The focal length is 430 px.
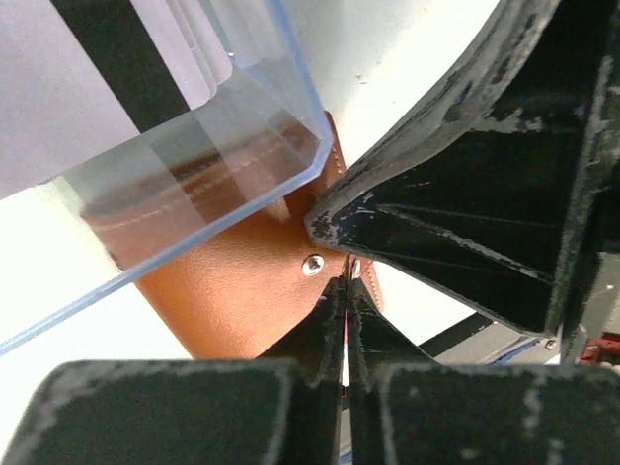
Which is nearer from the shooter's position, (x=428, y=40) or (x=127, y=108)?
(x=127, y=108)

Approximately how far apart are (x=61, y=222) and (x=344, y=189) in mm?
81

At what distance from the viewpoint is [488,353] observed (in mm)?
310

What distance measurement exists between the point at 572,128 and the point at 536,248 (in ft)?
0.12

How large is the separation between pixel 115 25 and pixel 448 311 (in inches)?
8.76

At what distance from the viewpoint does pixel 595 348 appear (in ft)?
0.27

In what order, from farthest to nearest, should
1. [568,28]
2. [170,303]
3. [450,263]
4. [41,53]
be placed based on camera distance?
[170,303] > [450,263] > [41,53] > [568,28]

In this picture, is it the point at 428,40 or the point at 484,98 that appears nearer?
the point at 484,98

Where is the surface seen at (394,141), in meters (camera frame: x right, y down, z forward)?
(0.021, -0.023, 0.105)

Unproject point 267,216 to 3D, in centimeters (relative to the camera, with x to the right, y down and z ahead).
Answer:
(-1.3, -0.5, 13.9)

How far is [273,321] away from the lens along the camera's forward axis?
0.529ft

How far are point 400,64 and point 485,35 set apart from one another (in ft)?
0.20

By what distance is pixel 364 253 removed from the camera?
5.36 inches

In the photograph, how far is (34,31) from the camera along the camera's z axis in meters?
0.09

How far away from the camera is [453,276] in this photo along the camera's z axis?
0.12 meters

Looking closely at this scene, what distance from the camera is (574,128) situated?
0.07m

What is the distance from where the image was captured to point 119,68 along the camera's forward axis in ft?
0.31

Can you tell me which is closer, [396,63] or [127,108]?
[127,108]

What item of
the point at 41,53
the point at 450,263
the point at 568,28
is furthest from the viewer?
the point at 450,263

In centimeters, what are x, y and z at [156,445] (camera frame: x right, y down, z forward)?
(-1.1, 1.5, 3.1)

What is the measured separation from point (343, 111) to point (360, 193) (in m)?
0.04

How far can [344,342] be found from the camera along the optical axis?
0.10 meters

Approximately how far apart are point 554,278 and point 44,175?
11.5 centimetres
